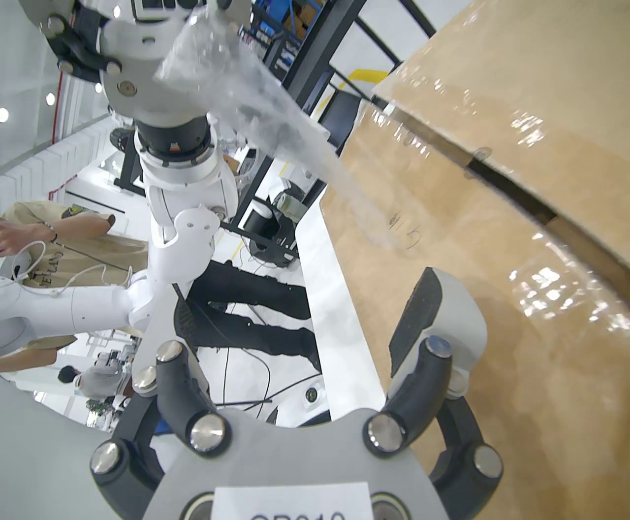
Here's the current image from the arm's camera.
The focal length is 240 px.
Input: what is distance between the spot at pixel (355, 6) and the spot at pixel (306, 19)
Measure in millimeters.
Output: ~2853 millimeters
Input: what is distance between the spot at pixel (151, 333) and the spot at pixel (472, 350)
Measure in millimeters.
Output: ~109 millimeters
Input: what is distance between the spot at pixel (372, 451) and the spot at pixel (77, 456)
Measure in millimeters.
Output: ~538 millimeters
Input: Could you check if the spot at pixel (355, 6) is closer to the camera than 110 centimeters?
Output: Yep
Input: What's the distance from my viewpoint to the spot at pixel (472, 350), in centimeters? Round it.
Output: Estimated at 7 centimeters.
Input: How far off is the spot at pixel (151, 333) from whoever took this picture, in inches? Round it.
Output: Maybe 3 inches.
